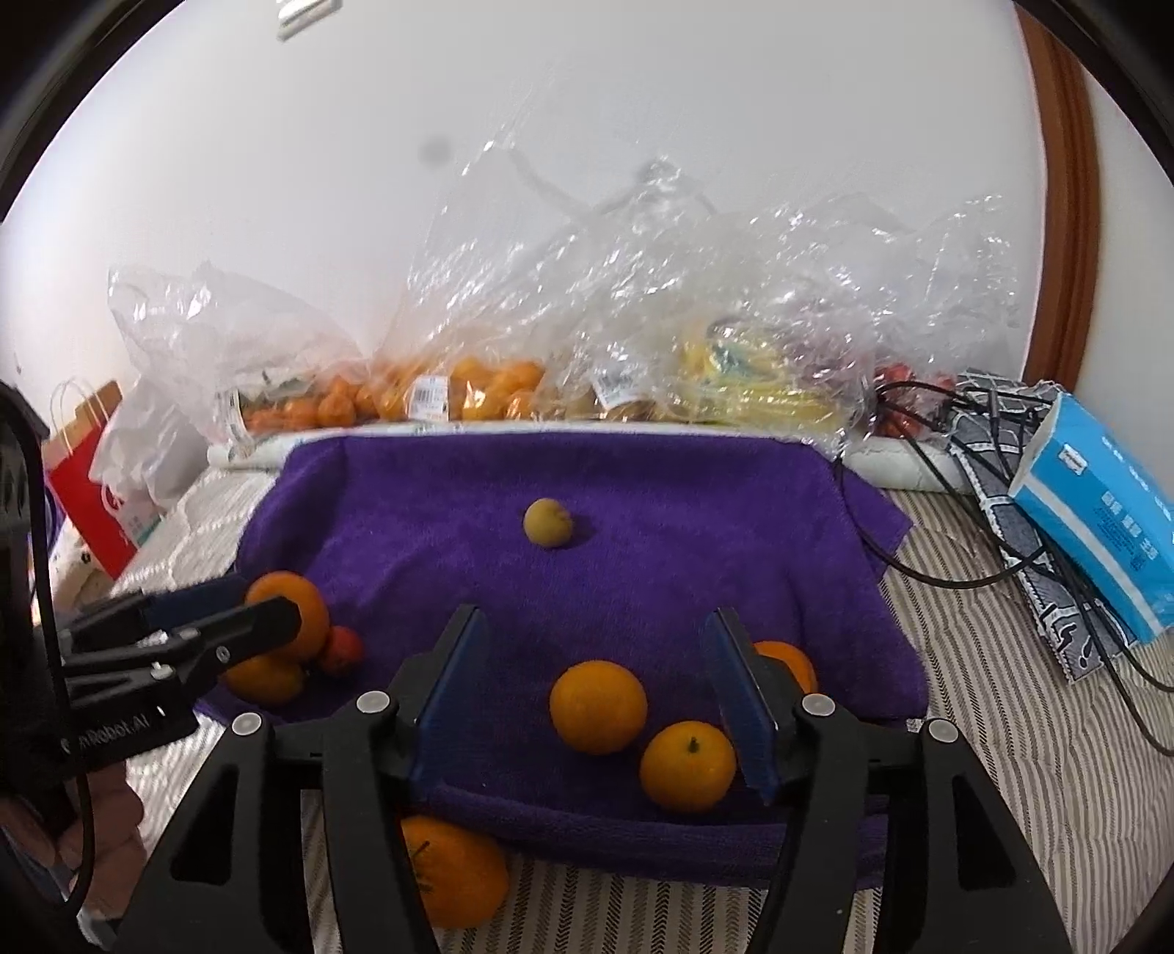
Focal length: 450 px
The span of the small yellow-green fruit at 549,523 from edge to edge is 3 cm.
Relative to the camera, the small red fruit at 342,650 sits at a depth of 17 cm.
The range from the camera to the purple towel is 24 cm.
